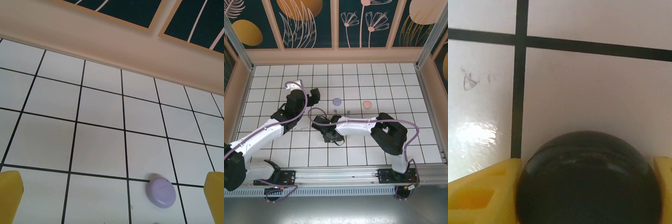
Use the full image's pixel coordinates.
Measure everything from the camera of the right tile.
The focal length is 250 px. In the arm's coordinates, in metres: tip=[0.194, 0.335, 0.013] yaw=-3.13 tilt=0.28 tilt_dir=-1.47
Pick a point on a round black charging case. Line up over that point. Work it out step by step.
Round black charging case: pixel (589, 176)
Where the gripper would land: (588, 173)
Gap right in the picture ≈ 0.001 m
Gap up in the picture ≈ 0.010 m
Picture right, in the arm's axes = (cos(yaw), sin(yaw)) = (cos(-3.13), sin(-3.13)) = (-1.000, -0.012)
Picture up, in the arm's axes = (-sin(yaw), cos(yaw)) = (0.012, -1.000)
Move = gap right × picture right + gap up × picture up = 0.001 × (-1.000, -0.012) + 0.010 × (0.012, -1.000) = (-0.001, -0.010) m
Goal = tip + move = (0.194, 0.335) + (-0.001, -0.010) = (0.193, 0.325) m
Length of the move = √((-0.001)² + (-0.010)²) = 0.010 m
Lined up to begin with (within 0.02 m)? 0.010 < 0.02, so yes
